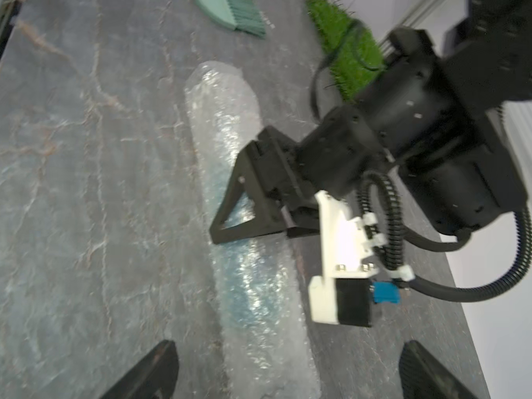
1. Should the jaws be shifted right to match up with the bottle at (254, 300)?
nope
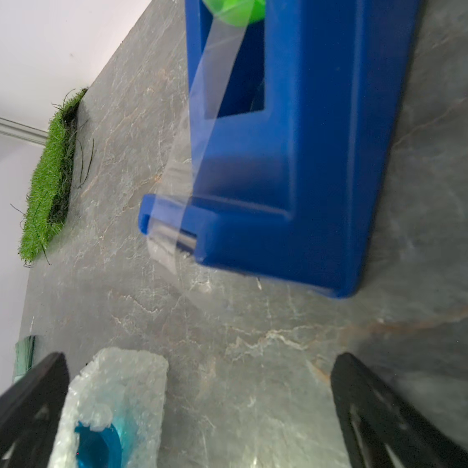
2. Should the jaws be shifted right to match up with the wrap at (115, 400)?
nope
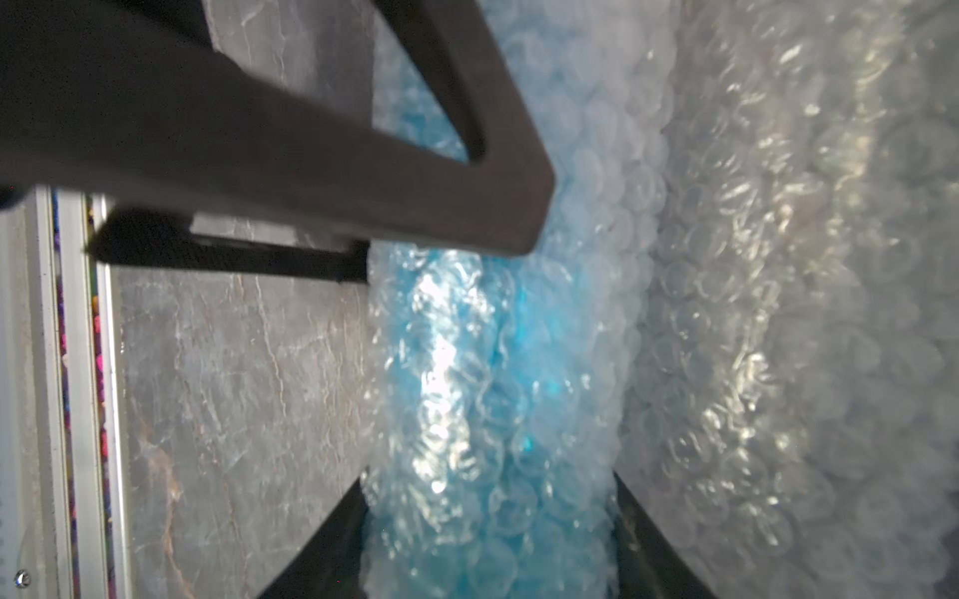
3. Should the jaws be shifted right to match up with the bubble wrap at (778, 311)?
yep
